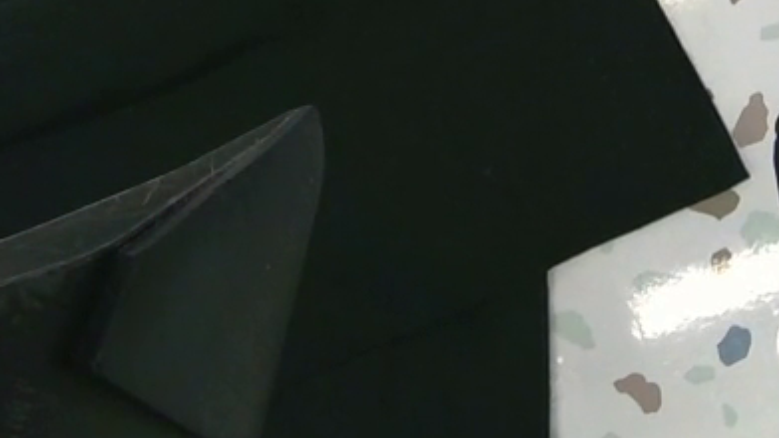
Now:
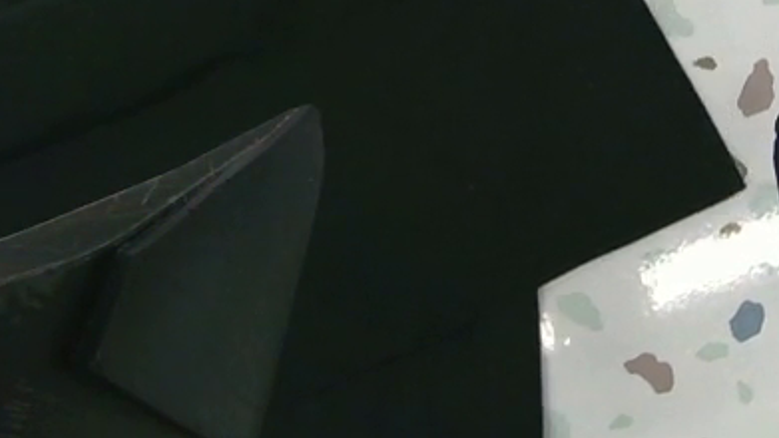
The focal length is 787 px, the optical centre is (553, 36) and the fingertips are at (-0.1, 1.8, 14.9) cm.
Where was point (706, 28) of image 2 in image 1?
[705, 61]
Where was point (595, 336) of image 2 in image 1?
[586, 354]
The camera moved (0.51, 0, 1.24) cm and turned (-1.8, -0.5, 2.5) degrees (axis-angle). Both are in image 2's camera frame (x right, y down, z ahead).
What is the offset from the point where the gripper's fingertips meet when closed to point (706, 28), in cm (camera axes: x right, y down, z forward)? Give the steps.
In image 1: (705, 61)
Lens distortion: small
With the camera's turn undone = (705, 61) rotated by (1.8, 0.5, -2.5) degrees = (712, 29)
Disparity in x = 712 - 706 = 6 px, too small to triangulate
Depth by eye ≈ 30.3 cm
Right of the camera = (x - centre x) · depth / focal length = (706 - 553) · 30.3 / 787 = 5.9 cm
Down from the camera = (y - centre y) · depth / focal length = (28 - 36) · 30.3 / 787 = -0.3 cm
Offset = (right, down, depth) - fingertips = (5.9, -0.3, 30.3) - (-0.1, 1.8, 14.9) = (6.0, -2.1, 15.4) cm
Between the fingers? no
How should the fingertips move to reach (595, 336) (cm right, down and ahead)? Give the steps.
In image 1: (586, 354)
Lens distortion: small
With the camera's turn undone = (586, 354) rotated by (1.8, 0.5, -2.5) degrees = (606, 324)
Disparity in y = 324 - 336 = -12 px
Pixels from centre = 324 - 36 = 288 px
Depth = (focal length · move down - pixels from centre · move ahead) / disparity = (787 · 0 - 288 · 1.24) / (-12) = (0 - 357.12) / (-12) = -357.12 / (-12) = 29.8 cm
Right of the camera = (x - centre x) · depth / focal length = (595 - 553) · 29.8 / 787 = 1.6 cm
Down from the camera = (y - centre y) · depth / focal length = (336 - 36) · 29.8 / 787 = 11.4 cm
Offset = (right, down, depth) - fingertips = (1.6, 11.4, 29.8) - (-0.1, 1.8, 14.9) = (1.7, 9.6, 14.9) cm
Between the fingers? no
